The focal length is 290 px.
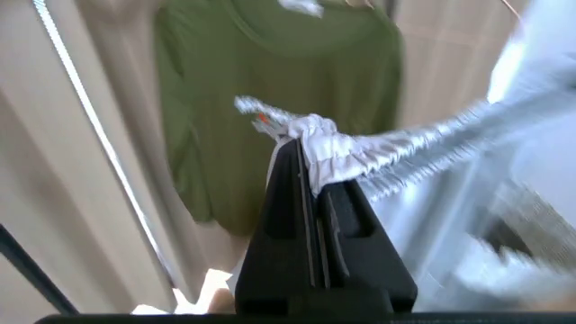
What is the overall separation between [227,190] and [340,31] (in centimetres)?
43.8

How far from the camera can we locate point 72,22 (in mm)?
450

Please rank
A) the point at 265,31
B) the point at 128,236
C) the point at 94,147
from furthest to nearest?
the point at 128,236, the point at 94,147, the point at 265,31

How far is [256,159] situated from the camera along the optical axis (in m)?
0.633

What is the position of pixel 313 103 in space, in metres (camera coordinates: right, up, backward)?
(0.050, 0.097, -0.507)

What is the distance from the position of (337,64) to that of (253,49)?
139 millimetres

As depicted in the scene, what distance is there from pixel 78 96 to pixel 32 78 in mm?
70

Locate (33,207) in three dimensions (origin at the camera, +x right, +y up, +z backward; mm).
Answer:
(-535, -102, -629)

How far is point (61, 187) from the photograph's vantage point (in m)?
0.655

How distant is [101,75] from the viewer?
0.505 metres

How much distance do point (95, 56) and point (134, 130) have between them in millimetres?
167

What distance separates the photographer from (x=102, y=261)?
819 millimetres

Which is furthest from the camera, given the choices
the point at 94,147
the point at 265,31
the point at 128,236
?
the point at 128,236

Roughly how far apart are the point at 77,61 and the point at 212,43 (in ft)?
0.730

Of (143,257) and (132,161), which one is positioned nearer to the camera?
(132,161)

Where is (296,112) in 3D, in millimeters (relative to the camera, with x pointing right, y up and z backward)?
(21, 84, -531)

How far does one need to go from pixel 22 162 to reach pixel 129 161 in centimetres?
19.3

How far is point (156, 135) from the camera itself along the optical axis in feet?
2.184

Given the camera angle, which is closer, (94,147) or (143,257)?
(94,147)

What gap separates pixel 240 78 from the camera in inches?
20.70

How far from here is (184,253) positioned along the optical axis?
88.8 centimetres

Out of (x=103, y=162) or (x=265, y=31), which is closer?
(x=265, y=31)

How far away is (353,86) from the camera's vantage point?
0.466 meters
